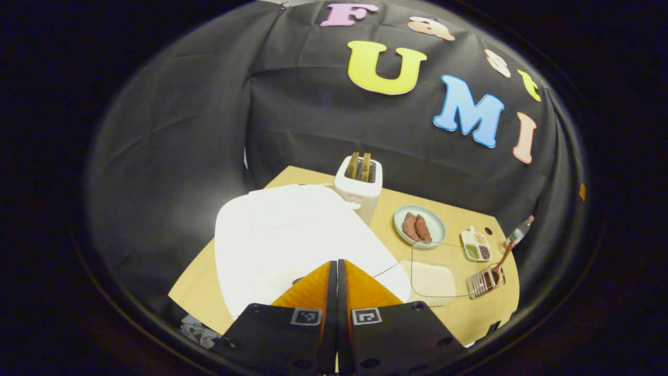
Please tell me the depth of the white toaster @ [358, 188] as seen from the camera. 0.443 metres
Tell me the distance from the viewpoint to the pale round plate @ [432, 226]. 0.551 metres
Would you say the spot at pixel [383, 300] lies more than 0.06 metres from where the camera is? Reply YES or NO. YES
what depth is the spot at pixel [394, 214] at 0.559 metres
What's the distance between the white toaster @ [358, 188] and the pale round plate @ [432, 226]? 0.370 metres
